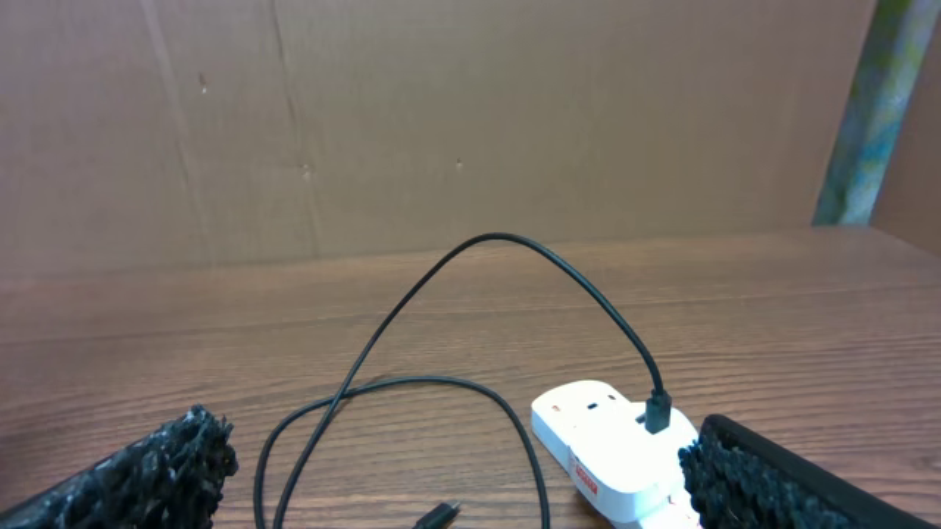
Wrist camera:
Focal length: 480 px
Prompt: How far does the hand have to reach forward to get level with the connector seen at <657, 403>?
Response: roughly 129 millimetres

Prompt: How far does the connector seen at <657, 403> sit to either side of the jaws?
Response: right 101 millimetres

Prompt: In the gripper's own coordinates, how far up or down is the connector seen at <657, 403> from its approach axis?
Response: down 103 millimetres

